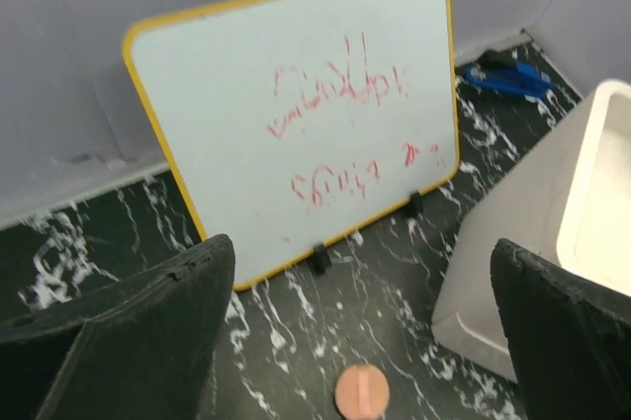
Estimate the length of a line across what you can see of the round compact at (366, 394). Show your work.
True size ≈ 5.9 cm
Edge pixels: (334, 394), (389, 394)
Size in pixels = 389 − 334 = 55 px
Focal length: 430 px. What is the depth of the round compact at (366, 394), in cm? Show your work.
Depth = focal length × true size ÷ size in pixels = 430 × 5.9 ÷ 55 = 46.1 cm
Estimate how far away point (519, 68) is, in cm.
71.6
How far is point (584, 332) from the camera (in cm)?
8.5
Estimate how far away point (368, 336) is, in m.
0.497
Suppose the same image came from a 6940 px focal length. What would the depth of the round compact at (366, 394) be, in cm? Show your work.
Depth = focal length × true size ÷ size in pixels = 6940 × 5.9 ÷ 55 = 744.5 cm
